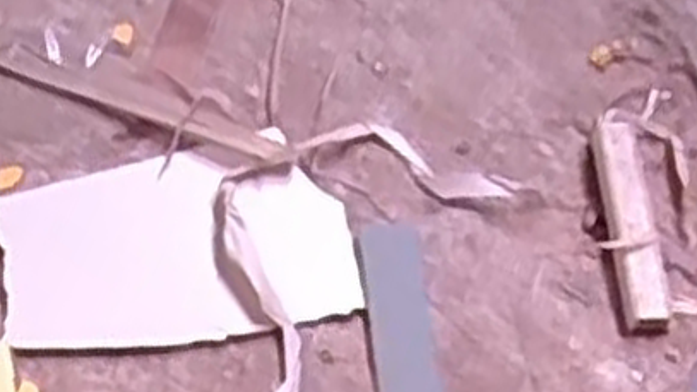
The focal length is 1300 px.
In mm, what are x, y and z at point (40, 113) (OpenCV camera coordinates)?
(-159, -42, 660)

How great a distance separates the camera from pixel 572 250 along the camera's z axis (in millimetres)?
658

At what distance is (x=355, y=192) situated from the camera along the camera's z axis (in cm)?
65.7

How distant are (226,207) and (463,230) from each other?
0.117 meters

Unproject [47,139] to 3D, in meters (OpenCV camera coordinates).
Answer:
(-0.154, -0.029, 0.655)

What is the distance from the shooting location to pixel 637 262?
2.119ft

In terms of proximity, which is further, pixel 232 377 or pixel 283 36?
pixel 283 36

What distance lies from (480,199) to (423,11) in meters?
0.117

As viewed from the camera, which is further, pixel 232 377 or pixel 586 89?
pixel 586 89

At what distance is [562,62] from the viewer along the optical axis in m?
0.712

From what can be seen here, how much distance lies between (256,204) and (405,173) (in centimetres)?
7.9

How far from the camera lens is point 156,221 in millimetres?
635

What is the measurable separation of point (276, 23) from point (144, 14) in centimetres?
7.2

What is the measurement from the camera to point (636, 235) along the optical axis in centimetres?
65.1

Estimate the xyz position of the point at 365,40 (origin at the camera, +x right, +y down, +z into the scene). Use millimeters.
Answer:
(9, -84, 702)

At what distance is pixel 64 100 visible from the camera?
26.09 inches

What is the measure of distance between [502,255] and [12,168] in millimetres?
248

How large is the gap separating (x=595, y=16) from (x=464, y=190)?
13.7 cm

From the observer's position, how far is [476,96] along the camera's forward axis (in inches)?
27.19

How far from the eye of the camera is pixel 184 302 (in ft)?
2.018
